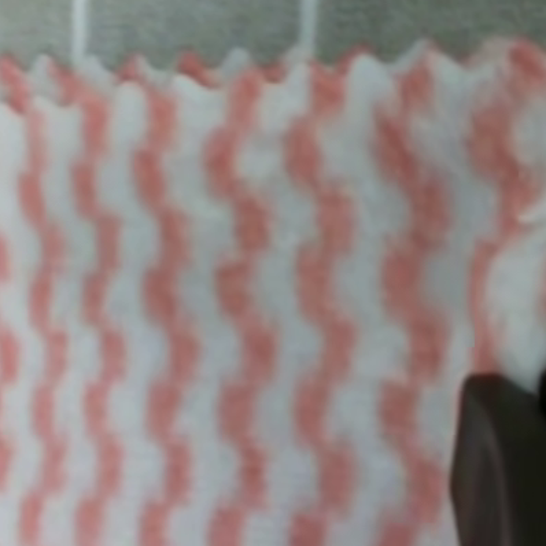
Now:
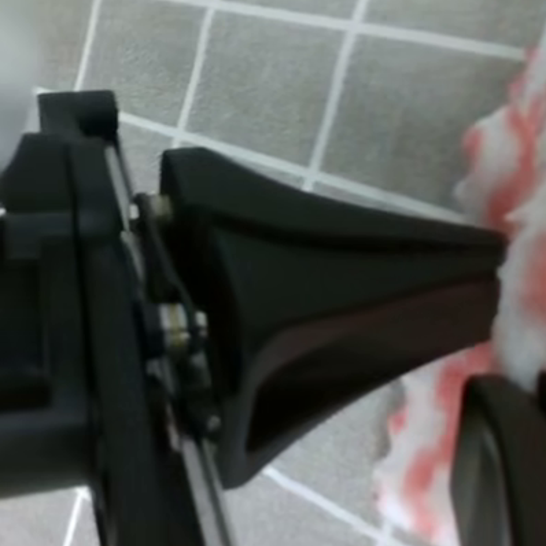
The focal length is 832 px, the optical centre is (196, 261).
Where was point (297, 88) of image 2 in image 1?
out of view
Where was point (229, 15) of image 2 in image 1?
out of view
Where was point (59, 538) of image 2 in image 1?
out of view
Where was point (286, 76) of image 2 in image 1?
out of view
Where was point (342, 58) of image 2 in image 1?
out of view
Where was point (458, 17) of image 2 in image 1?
out of view
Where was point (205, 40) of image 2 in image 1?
out of view
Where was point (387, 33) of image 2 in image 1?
out of view
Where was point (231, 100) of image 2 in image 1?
out of view
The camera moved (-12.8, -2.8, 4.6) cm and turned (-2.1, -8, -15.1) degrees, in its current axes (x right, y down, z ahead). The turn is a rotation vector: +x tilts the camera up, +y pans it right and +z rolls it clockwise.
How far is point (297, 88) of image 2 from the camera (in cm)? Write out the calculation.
In image 1: out of view, so can't triangulate
Depth ≈ 20.6 cm
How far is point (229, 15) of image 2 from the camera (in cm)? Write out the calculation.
In image 1: out of view, so can't triangulate
Depth ≈ 22.0 cm
